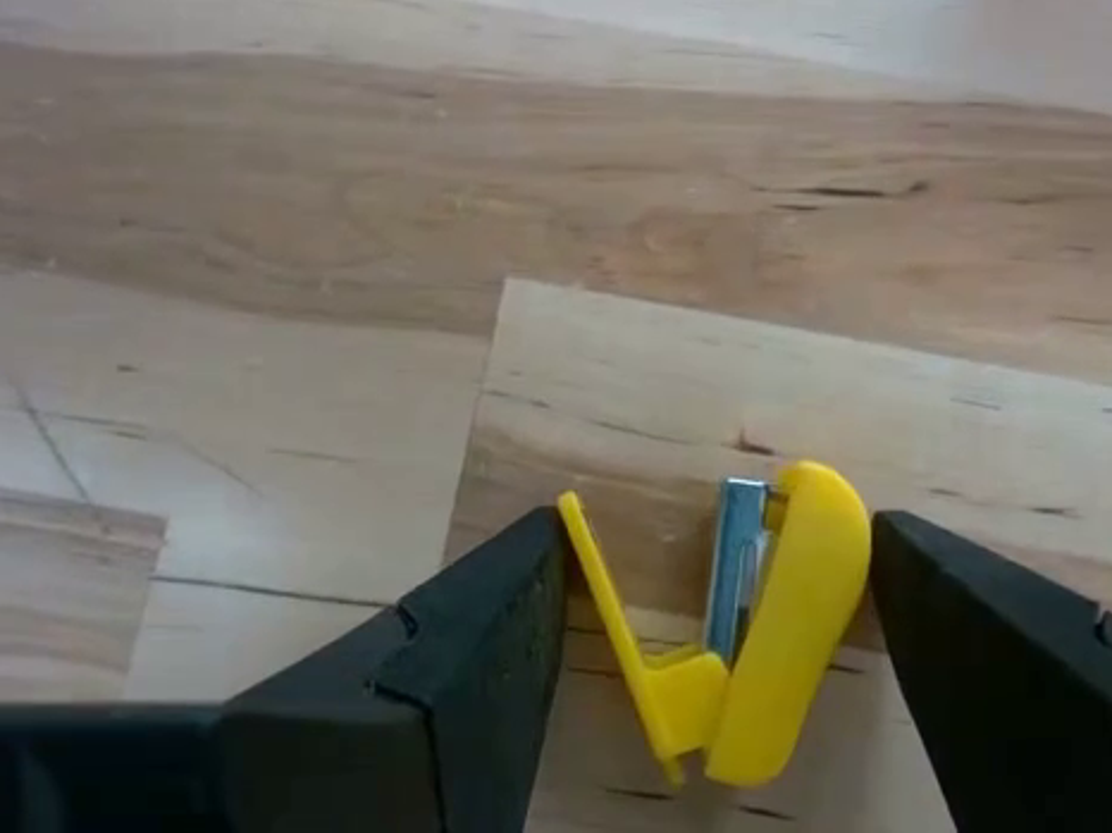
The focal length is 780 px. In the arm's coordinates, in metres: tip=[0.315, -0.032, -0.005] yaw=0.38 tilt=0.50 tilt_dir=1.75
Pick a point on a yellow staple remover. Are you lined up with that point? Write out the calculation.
Yellow staple remover: at (791, 607)
Spot straight below the gripper: (722, 545)
Error right in the image: about 0.006 m
Error up in the image: about -0.007 m
Image right, in the arm's axes = (cos(yaw), sin(yaw)) = (cos(0.38), sin(0.38)) = (0.929, 0.371)
Image up, in the arm's axes = (-sin(yaw), cos(yaw)) = (-0.371, 0.929)
Move = error right * image right + error up * image up = 0.006 * (0.929, 0.371) + (-0.007) * (-0.371, 0.929) = (0.008, -0.004) m
New position = tip + move = (0.315, -0.032) + (0.008, -0.004) = (0.323, -0.036) m
Length of the move = sqrt(0.008^2 + (-0.004)^2) = 0.009 m
Lined up (within 0.02 m)? 0.009 < 0.02, so yes
